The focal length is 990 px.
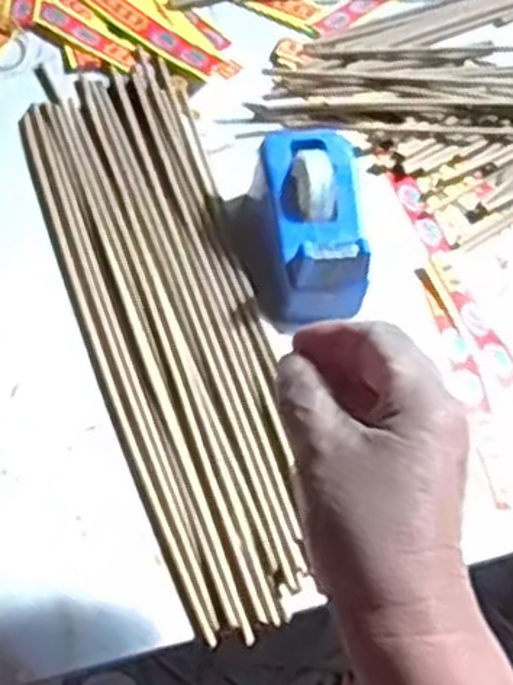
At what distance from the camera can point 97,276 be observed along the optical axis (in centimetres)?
55.9

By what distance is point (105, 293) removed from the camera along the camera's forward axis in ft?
1.817

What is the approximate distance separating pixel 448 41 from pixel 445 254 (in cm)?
19.7

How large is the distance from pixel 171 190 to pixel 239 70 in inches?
4.67

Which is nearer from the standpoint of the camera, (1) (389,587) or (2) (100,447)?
(1) (389,587)

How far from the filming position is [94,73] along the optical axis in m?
0.650

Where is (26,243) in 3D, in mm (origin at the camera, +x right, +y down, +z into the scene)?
(-134, -58, 566)

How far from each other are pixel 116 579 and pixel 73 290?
172 millimetres

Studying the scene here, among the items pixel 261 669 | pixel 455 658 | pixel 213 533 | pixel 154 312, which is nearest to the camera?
pixel 455 658

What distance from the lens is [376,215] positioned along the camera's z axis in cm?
61.1

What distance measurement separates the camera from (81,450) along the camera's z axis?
501mm

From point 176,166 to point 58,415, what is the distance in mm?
183

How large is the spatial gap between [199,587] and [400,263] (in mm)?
234

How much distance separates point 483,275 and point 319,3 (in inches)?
9.66

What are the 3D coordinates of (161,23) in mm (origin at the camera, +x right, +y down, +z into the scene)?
(-66, -216, 681)

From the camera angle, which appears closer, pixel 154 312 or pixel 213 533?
pixel 213 533

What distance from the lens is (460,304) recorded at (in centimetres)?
58.5

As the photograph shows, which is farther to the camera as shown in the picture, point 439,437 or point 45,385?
point 45,385

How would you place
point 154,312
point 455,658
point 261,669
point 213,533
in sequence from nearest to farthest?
point 455,658 < point 213,533 < point 154,312 < point 261,669

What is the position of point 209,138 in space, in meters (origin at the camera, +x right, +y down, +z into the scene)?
(-0.031, -0.130, 0.640)

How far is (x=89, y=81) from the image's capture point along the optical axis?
2.121 feet

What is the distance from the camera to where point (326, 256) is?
0.530 meters

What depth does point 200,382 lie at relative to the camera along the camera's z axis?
0.532 meters
